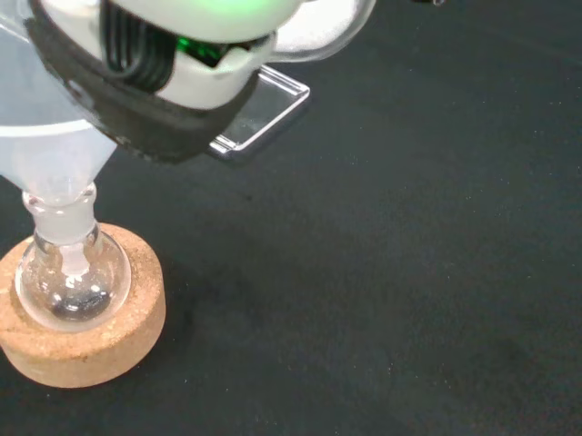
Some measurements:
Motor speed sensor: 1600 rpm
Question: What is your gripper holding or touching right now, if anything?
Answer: Nothing that I can see

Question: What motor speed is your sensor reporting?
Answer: 1600 rpm

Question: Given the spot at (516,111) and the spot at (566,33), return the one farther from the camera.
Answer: the spot at (566,33)

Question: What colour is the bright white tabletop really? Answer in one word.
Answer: Black

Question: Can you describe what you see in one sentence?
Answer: A small glass round-bottom flask with a translucent funnel in its neck sits on a cork ring on a dark surface, with part of a white and black gripper and some clear containers near the top.

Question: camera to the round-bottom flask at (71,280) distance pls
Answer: around 23.8 centimetres

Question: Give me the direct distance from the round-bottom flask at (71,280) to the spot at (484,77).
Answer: around 38.0 centimetres

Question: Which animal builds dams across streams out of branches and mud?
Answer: The beaver

